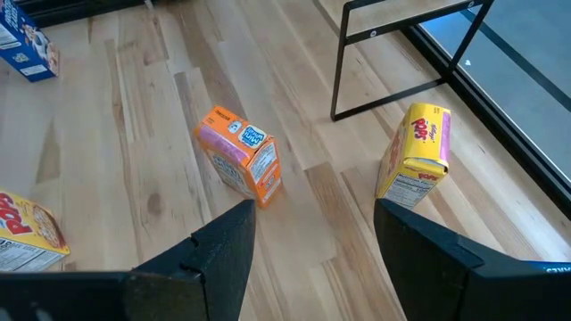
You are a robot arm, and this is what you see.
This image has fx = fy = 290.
Taking depth into account, what's the distance between pixel (41, 168) and pixel (411, 135) (millimetres)? No need to be exact. Format: JSON -> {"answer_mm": 487}
Say the depth of pixel (284, 300). I need it in millimetres. No need to be exact. Format: JSON -> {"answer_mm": 319}
For the log: distance between pixel (208, 59) and pixel (348, 294) (millimetres)? No need to be exact. Format: JSON -> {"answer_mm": 429}
Is pixel (401, 112) set back farther from the camera than pixel (163, 204)? Format: JSON -> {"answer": true}
From the camera, how far is pixel (348, 294) (millimetres)? No need to be exact. Format: JSON -> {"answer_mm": 320}
Depth reading at pixel (41, 168) (millimetres)? No need to be exact. Format: JSON -> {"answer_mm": 405}
